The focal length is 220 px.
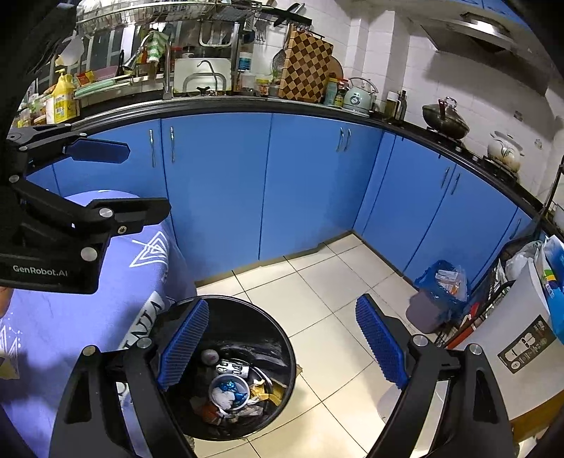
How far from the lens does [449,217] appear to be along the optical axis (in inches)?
32.29

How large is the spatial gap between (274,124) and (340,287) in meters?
0.826

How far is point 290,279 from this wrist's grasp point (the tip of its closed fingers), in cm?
95.9

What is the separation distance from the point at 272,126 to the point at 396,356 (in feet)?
2.493

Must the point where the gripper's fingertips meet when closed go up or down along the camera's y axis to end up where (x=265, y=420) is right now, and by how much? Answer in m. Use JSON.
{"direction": "down", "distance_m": 0.171}

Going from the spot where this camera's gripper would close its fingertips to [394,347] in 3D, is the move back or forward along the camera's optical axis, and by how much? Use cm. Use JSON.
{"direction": "back", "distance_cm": 6.0}

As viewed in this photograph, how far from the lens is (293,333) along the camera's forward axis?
0.835 metres

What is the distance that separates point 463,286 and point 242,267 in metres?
1.088

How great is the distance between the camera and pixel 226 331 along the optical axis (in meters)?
0.370

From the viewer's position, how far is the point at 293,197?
0.942 metres

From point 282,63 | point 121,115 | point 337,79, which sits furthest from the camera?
point 337,79

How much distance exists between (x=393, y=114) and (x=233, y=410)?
172.5 cm

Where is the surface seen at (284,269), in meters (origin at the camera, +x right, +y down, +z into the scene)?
(0.017, 0.158, 1.122)

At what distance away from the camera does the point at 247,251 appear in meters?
0.996

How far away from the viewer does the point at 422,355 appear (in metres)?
0.061

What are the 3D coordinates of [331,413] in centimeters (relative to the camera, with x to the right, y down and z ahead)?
(17.7, 61.8, 56.8)

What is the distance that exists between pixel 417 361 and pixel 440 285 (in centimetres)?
94.1

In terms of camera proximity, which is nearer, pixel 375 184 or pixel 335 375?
pixel 335 375

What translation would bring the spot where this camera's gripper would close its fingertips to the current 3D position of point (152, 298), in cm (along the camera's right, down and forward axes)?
(-15.7, 3.5, 9.3)

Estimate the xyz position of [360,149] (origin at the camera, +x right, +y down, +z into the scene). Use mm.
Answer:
(403, -458, 990)

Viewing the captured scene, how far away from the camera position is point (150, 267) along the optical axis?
10.13 inches

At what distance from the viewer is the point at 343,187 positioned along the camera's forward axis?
1.090 metres

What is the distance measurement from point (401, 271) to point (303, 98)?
3.878 ft

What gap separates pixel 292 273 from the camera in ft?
3.638

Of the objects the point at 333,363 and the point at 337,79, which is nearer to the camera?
the point at 333,363

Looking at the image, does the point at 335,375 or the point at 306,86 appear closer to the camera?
the point at 335,375

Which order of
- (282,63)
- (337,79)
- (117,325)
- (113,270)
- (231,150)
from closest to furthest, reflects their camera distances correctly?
(117,325)
(113,270)
(231,150)
(282,63)
(337,79)
